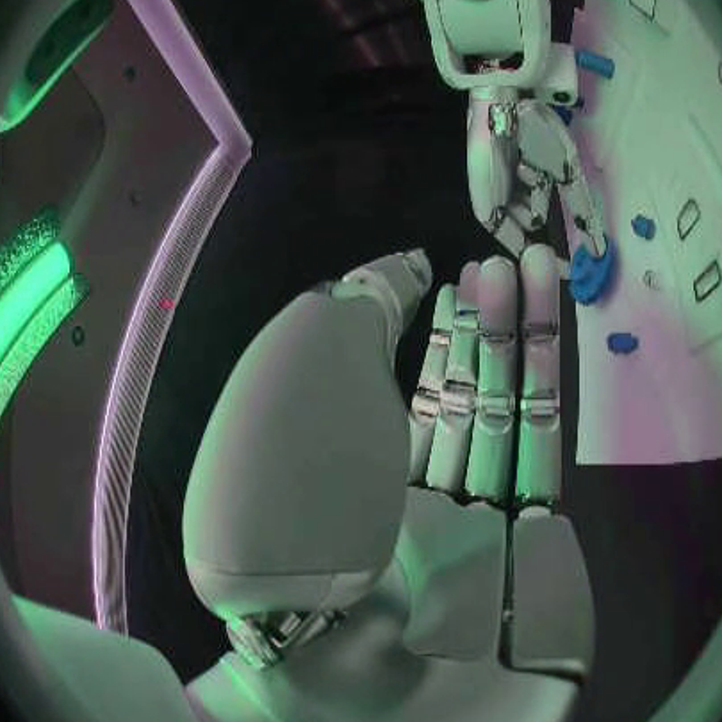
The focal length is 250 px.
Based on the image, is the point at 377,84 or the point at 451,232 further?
the point at 377,84

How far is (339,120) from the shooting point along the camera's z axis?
109.7 cm

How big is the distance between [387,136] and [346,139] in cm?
21.6

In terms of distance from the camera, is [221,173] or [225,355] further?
[221,173]

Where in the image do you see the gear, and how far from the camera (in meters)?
(589, 273), 0.180 meters

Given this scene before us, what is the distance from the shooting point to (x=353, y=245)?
2.758 feet

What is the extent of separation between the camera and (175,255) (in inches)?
40.11

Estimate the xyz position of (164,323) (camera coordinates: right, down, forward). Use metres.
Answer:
(-0.995, -0.137, 0.992)

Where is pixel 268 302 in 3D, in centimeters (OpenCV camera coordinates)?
(-35.8, -17.8, 88.6)

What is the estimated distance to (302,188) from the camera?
1.011 m

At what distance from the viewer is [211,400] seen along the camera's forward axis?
856 millimetres

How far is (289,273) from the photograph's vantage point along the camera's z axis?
0.891m

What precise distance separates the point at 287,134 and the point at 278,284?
37.30 inches

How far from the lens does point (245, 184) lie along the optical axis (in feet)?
3.879

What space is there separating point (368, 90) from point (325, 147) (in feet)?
1.309

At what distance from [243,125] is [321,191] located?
91.4 centimetres

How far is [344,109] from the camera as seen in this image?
3.678 ft
